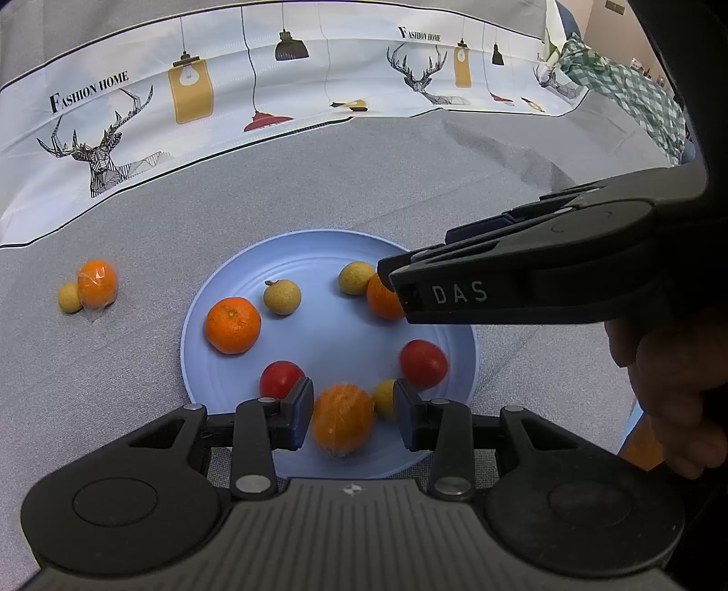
Would you say the blurred orange @ (342, 418) sits under 100 mm away from the camera? Return a boolean.
Answer: false
Which is nearer in depth, the small yellow-brown fruit @ (70, 297) or the spot at (246, 88)?
Answer: small yellow-brown fruit @ (70, 297)
Report the depth value at the red fruit @ (280, 379). (in mm) A rough figure will do. Number only.
Answer: 185
what depth is the spot at (333, 80) at
(in mm) A rough figure will do. Number only.
Answer: 501
For this image, determine the depth of the spot at (577, 161). (in mm) A rough figure will do. Number only.
Answer: 539
distance from camera to the spot at (184, 195) (mm)? A rough figure will do. Number only.
Answer: 326
Say which is nearer to the lens: the spot at (355, 45) or the spot at (119, 350).
Answer: spot at (119, 350)
